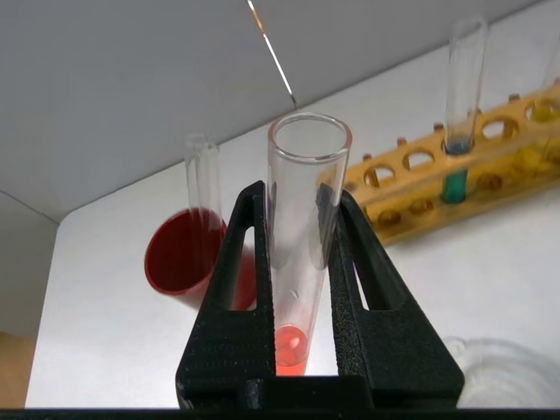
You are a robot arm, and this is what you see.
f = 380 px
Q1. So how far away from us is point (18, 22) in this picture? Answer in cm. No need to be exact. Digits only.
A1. 34

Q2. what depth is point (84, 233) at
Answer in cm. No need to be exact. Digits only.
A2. 52

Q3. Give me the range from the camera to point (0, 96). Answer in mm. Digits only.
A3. 388

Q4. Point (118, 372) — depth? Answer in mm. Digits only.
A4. 390

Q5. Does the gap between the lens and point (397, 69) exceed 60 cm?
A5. no

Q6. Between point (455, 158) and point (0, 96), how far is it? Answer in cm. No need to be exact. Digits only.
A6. 45

